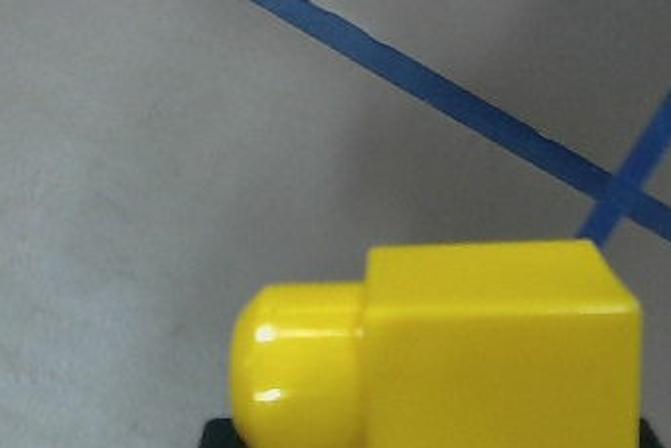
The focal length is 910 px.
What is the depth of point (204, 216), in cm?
30.1
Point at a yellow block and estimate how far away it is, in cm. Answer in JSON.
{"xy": [490, 415], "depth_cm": 12.6}
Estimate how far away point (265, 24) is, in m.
0.294
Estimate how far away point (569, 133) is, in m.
0.299
